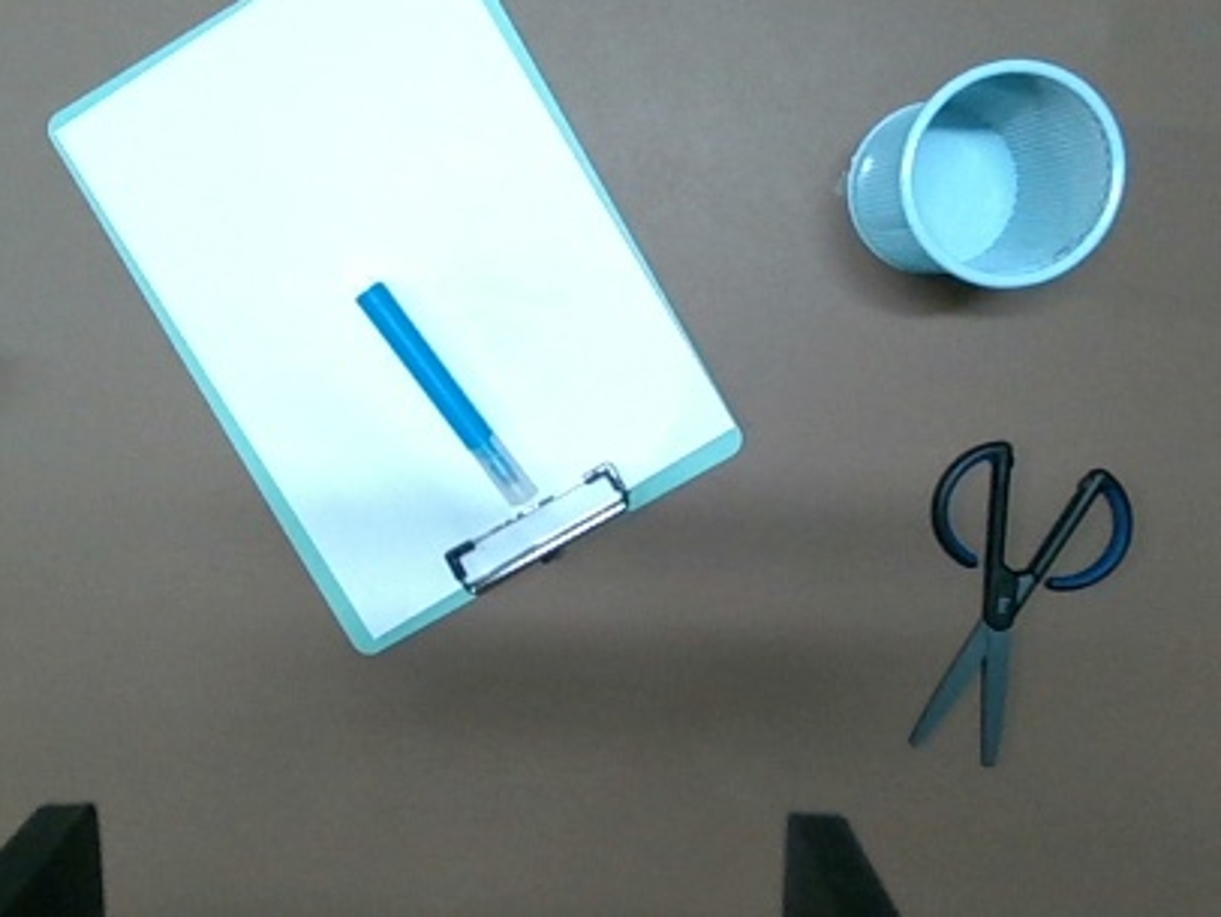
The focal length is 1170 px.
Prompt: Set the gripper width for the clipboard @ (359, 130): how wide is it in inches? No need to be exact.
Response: 9 inches

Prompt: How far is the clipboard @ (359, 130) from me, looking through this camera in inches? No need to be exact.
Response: 22 inches

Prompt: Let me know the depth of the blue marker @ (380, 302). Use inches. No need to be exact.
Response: 22 inches

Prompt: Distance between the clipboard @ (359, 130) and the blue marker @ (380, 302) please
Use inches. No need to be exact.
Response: 3 inches

